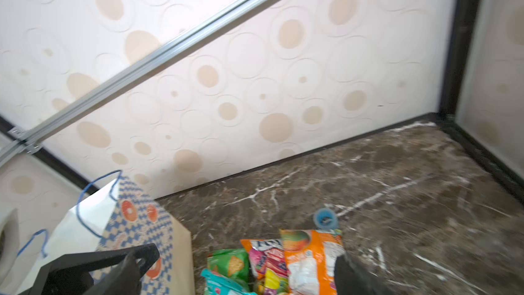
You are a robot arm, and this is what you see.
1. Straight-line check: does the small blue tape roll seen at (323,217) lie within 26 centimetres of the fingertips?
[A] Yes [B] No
B
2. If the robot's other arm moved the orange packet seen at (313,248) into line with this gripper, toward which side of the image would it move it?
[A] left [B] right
A
